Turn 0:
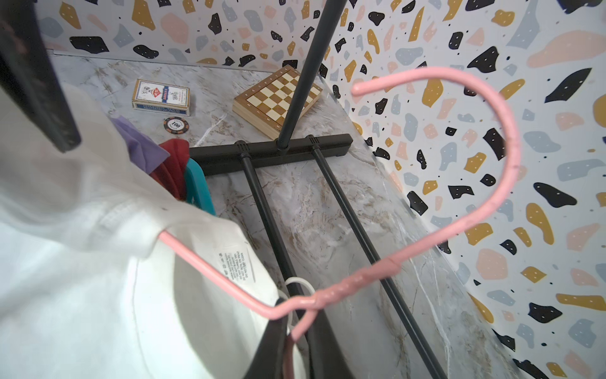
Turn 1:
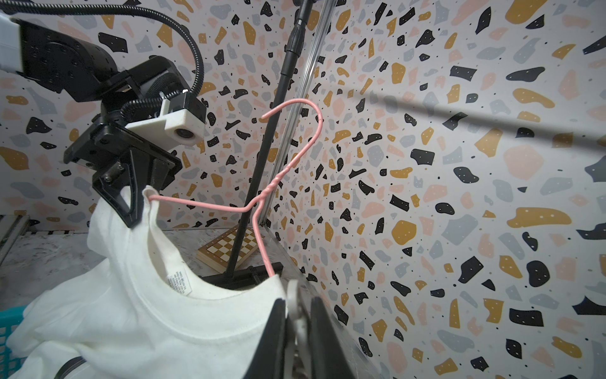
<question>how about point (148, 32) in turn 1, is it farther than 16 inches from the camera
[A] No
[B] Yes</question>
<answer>[B]</answer>
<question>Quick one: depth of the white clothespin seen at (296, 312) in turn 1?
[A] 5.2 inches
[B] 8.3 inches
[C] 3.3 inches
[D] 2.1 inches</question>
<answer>[C]</answer>
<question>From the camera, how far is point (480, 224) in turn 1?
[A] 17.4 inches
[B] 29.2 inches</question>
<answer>[A]</answer>
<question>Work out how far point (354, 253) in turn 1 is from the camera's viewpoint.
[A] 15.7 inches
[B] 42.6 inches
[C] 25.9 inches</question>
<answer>[C]</answer>
